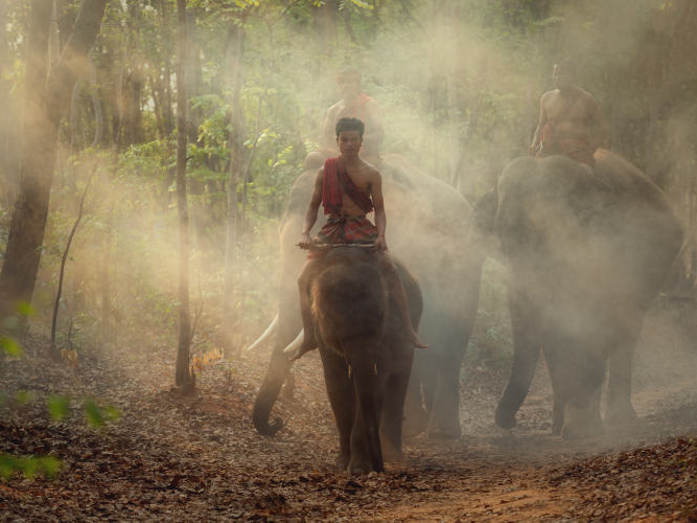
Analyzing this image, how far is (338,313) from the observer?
11265 mm

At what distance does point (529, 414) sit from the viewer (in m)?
20.5

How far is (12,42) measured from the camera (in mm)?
41050

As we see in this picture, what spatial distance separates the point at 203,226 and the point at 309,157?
66.9 ft

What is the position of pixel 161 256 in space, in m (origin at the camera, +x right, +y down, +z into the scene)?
(-3.38, -0.08, 28.86)

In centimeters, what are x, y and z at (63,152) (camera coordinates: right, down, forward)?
(-748, -286, 4190)

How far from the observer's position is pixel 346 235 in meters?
11.9

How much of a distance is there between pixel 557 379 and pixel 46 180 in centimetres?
607

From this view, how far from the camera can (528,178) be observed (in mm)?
17362

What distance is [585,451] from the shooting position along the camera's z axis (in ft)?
43.5

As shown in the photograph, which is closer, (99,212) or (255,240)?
(99,212)

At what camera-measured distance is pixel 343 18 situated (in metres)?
38.6

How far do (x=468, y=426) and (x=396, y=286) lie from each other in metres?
8.01

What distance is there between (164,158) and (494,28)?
839 centimetres

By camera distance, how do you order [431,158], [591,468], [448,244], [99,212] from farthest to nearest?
[431,158] → [99,212] → [448,244] → [591,468]

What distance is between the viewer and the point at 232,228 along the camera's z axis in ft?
80.1

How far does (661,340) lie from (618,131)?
485 cm

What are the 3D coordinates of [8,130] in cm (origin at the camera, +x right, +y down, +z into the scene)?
(-800, -309, 3765)

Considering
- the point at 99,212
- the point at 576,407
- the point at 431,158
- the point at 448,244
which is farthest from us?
the point at 431,158

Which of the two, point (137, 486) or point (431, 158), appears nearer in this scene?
point (137, 486)

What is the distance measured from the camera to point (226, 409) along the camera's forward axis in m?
16.5

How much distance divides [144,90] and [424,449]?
3254 centimetres

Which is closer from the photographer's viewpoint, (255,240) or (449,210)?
(449,210)
